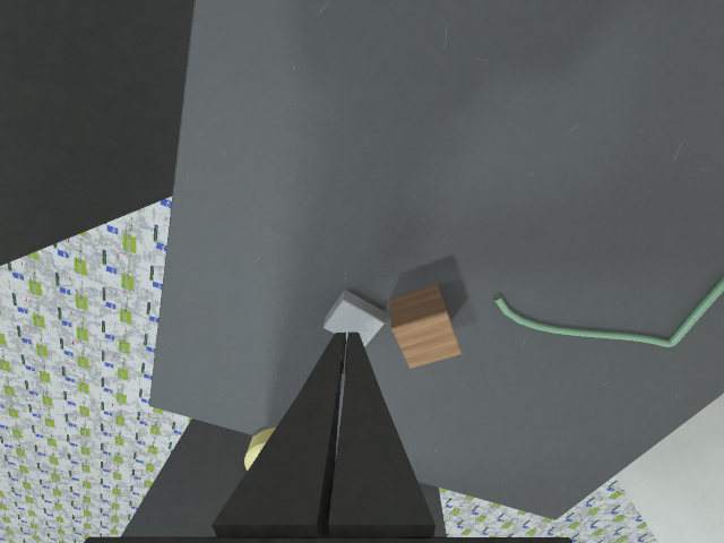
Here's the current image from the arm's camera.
does the camera sit more than 0.37 meters from the cube at x=423, y=327
Answer in JSON.
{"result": false}
Roughly how far is the cube at x=423, y=327 from the block at x=354, y=317 in the actual scene? Report lengths in m. No need to be exact. Answer in JSON.
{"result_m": 0.06}
Judging from the image, how far is the spot at x=662, y=123 from the spot at x=656, y=261? Report lengths in m. No need to be exact. Answer in JSON.
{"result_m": 0.10}
Camera-wise, the spot at x=144, y=289 or the block at x=354, y=317, which is closer? Answer in JSON.
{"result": "block at x=354, y=317"}
Kindly provide the distance between the spot at x=158, y=251 and the spot at x=610, y=171. Report lengths in m. No need to be exact. Answer in JSON.
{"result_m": 1.27}
